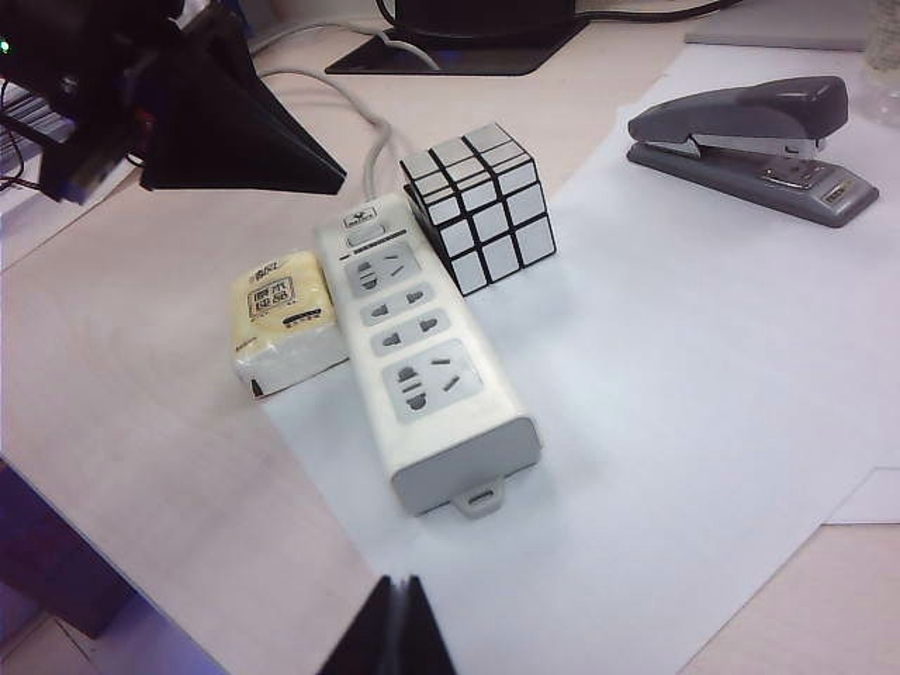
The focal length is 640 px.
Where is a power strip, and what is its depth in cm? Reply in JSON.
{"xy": [454, 429], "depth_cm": 22.2}
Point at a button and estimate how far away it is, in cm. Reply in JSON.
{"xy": [367, 232], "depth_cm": 34.2}
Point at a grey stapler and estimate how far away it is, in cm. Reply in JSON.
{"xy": [746, 141], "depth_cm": 32.0}
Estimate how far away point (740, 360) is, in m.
0.26
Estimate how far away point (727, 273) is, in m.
0.29
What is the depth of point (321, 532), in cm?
25.0
